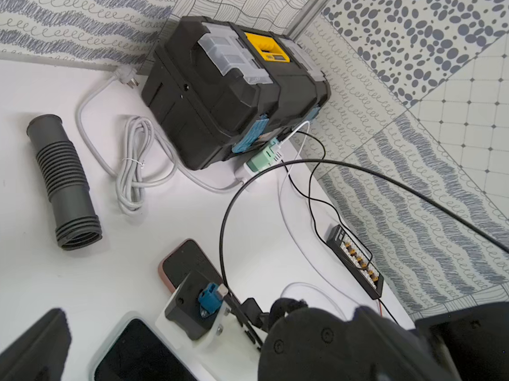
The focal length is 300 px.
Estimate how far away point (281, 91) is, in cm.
51.7
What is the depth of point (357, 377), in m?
0.13
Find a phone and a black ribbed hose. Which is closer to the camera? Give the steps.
Phone: at (187, 260), depth ~ 41.7 cm
Black ribbed hose: at (77, 232), depth ~ 32.6 cm
Compare the depths: 32.6 < 41.7
Answer: black ribbed hose
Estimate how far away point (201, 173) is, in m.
0.56
